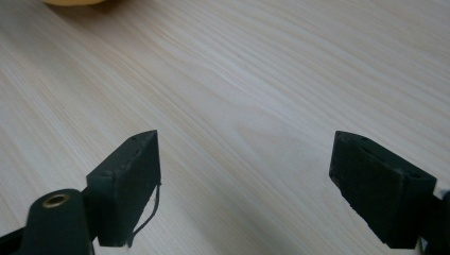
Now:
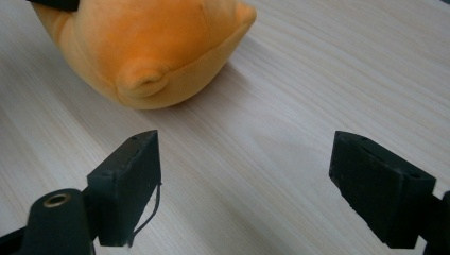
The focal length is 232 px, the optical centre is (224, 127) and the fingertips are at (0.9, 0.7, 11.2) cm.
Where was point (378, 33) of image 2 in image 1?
[364, 23]
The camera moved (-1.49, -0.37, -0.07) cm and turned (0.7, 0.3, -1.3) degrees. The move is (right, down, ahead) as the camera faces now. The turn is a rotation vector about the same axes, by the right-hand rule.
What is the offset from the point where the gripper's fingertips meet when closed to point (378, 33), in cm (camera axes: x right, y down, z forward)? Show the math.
In image 1: (364, 23)
Lens distortion: small
Without the rotation = (364, 23) rotated by (-0.7, -0.3, 1.3) degrees = (364, 30)
Parallax in x = 364 - 378 = -14 px
Pixels from centre = 364 - 224 = 140 px
Depth = (focal length × move right - pixels from centre × move ahead) / parallax = (232 × (-1.49) - 140 × (-0.07)) / (-14) = (-345.68 - (-9.8)) / (-14) = -335.88 / (-14) = 24.0 cm
Right of the camera ≈ 16.1 cm
Down from the camera ≈ -9.8 cm
From the fingertips = (right, down, depth) - fingertips = (16.1, -9.8, 24.0) - (0.9, 0.7, 11.2) = (15.2, -10.5, 12.8) cm
Between the fingers? no
